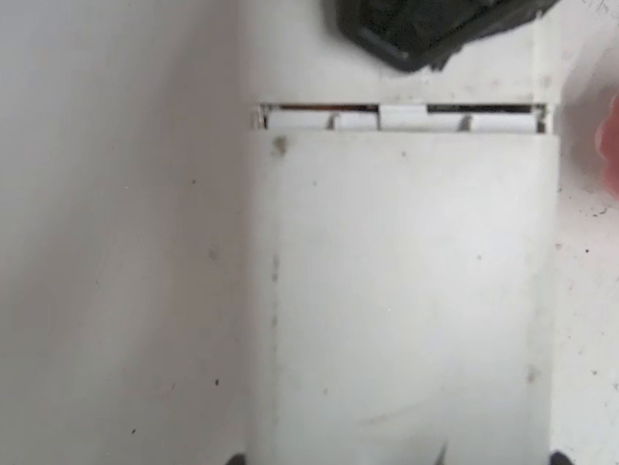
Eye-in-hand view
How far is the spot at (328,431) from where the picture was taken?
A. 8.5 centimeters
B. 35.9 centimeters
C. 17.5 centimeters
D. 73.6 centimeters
A
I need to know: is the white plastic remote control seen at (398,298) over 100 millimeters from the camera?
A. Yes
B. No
B
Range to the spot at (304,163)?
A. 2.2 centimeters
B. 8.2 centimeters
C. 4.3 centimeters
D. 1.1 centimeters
B
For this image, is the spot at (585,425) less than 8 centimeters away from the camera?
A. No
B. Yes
A
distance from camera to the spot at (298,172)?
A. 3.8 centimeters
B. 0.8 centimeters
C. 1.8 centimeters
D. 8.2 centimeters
D
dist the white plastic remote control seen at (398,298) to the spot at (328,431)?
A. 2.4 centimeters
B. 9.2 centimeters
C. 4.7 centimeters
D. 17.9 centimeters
A
